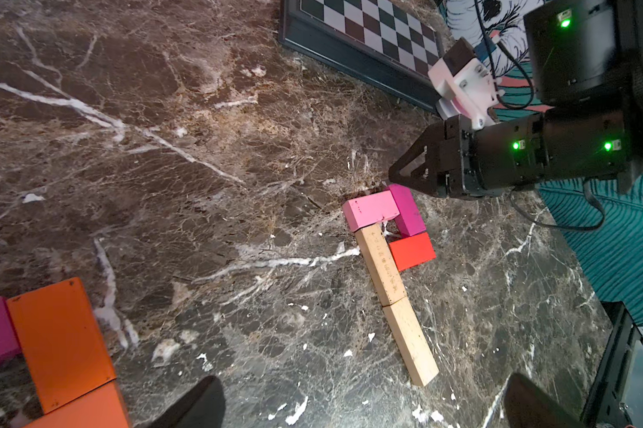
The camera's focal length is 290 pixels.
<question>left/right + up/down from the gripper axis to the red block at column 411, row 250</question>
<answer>55 mm to the right / 75 mm down.</answer>
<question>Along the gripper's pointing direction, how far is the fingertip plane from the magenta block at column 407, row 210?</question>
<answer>Approx. 243 mm.</answer>
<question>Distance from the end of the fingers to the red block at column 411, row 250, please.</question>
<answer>Approx. 226 mm.</answer>
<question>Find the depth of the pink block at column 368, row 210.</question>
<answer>Approx. 303 mm.</answer>
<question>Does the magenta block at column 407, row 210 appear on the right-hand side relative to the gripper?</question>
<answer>Yes.</answer>
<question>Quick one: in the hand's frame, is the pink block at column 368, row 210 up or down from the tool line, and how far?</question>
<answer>35 mm down.</answer>
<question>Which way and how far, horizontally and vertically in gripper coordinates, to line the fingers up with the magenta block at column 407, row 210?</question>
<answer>54 mm to the right / 47 mm down.</answer>
